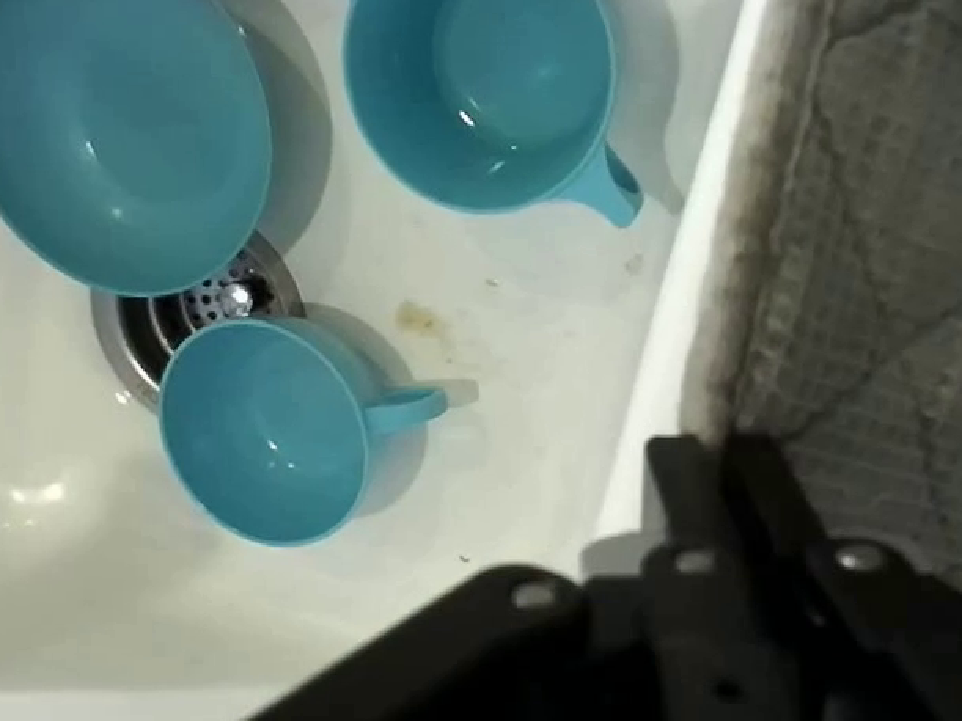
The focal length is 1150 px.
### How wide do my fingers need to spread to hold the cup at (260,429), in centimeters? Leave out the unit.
9.8

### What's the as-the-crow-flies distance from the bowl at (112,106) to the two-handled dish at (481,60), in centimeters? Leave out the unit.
16.5

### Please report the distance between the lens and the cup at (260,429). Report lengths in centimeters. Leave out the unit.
50.7

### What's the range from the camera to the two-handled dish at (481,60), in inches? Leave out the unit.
16.7

